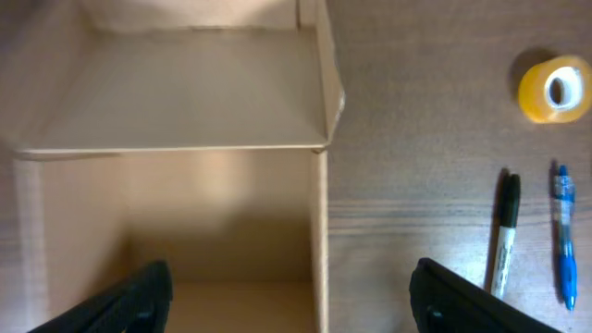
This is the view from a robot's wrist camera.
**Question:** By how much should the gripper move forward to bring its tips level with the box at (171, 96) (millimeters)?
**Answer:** About 145 millimeters.

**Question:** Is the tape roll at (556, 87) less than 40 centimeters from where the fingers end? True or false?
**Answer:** true

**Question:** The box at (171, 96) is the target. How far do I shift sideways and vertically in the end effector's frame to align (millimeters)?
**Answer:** Shift 90 millimeters to the left and 23 millimeters up.

